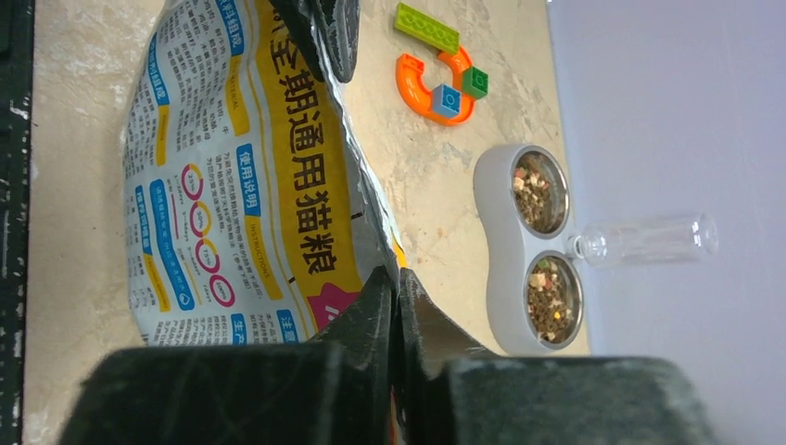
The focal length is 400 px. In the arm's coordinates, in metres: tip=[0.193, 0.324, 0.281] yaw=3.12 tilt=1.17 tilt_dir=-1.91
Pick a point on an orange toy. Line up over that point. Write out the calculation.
Orange toy: pixel (411, 67)
Going straight down, the gripper lands at: (222, 318)
Offset right in the image ≈ 0.183 m
Offset up in the image ≈ 0.309 m
Image right, in the arm's axes = (cos(yaw), sin(yaw)) = (cos(3.12), sin(3.12)) = (-1.000, 0.022)
Image up, in the arm's axes = (-sin(yaw), cos(yaw)) = (-0.022, -1.000)
Move = offset right × image right + offset up × image up = 0.183 × (-1.000, 0.022) + 0.309 × (-0.022, -1.000) = (-0.190, -0.305) m
Target = tip + move = (0.193, 0.324) + (-0.190, -0.305) = (0.003, 0.019) m
Length of the move = √((-0.190)² + (-0.305)²) = 0.359 m
Already lined up (within 0.02 m)? 0.359 ≥ 0.02, so no
